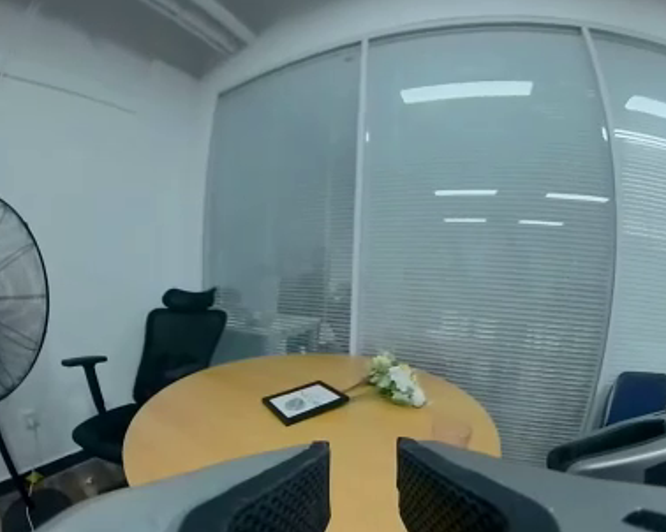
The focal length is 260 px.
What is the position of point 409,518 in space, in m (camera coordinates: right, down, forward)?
(0.027, 0.091, 0.067)

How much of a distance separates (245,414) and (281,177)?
1.188m

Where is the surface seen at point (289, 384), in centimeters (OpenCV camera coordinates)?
(-14.7, 38.7, 81.2)

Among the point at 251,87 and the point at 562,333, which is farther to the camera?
the point at 251,87

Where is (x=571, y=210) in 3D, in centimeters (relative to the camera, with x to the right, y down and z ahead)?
(90.6, -25.1, 81.0)

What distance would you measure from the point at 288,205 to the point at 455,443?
1.283 meters

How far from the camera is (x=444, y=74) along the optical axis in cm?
105.2

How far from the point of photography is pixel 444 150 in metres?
1.044

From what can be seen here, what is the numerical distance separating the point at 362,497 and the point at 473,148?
1.215 meters

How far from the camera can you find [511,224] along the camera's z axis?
915 mm

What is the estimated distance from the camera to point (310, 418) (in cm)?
60.8

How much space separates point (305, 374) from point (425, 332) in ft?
1.702

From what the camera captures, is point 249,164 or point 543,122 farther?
point 249,164

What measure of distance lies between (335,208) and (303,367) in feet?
2.423

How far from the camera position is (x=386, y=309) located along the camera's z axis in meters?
1.121

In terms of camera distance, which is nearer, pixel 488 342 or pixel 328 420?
pixel 328 420

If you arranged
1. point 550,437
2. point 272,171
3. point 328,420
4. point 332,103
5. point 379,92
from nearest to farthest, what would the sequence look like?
point 328,420 < point 550,437 < point 379,92 < point 332,103 < point 272,171

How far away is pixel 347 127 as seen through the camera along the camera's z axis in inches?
49.70

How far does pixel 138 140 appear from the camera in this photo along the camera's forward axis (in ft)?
4.632

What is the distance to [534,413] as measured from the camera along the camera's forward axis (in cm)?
80.4

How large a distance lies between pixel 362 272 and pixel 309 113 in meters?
0.903

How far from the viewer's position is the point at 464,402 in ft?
2.252

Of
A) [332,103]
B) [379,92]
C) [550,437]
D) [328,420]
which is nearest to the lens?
[328,420]
